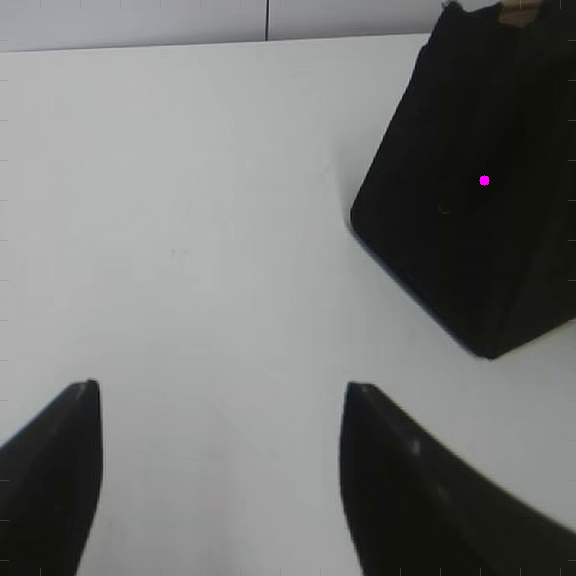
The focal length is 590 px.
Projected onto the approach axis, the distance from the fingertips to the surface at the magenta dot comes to 10.7 in.
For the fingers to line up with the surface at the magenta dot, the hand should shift 6.7 in right.
